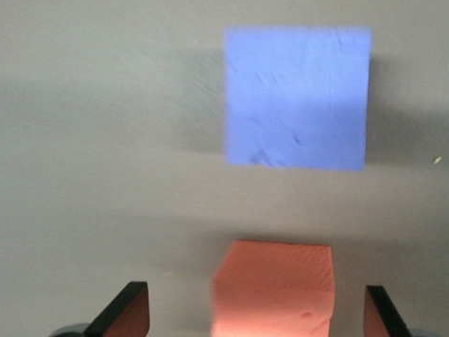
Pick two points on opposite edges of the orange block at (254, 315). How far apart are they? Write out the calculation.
Real size ~ 5.9 cm
Opposite edges: (213, 314), (330, 318)
Apparent size = sqrt((330 - 213)**2 + (318 - 314)**2) = 117 px
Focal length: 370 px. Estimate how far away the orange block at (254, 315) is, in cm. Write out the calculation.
Depth = focal length * real size / apparent size = 370 * 5.9 / 117 = 18.7 cm
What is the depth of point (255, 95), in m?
0.16
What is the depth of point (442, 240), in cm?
22.3
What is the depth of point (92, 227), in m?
0.24
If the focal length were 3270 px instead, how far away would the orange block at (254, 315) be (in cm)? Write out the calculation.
Depth = focal length * real size / apparent size = 3270 * 5.9 / 117 = 164.9 cm
